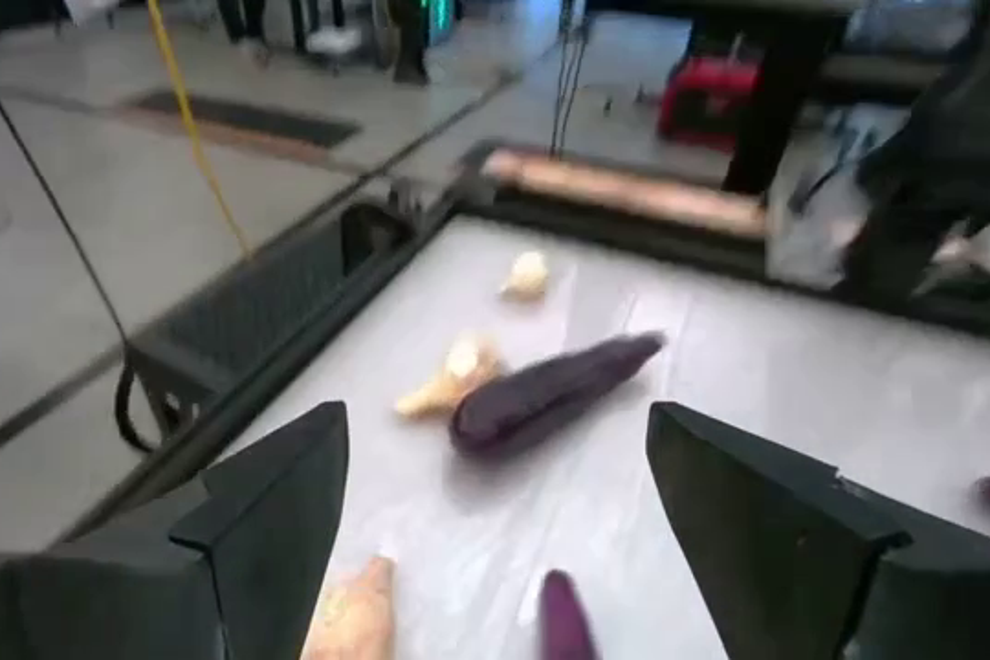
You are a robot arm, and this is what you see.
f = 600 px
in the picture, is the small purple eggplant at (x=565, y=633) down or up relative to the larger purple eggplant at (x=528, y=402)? down
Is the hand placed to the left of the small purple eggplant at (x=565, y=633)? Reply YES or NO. YES
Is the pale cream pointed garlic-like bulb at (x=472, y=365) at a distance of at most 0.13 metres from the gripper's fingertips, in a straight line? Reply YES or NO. NO
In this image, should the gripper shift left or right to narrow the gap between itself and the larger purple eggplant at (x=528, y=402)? right
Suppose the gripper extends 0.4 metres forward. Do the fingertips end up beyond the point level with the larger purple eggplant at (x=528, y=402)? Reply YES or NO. YES
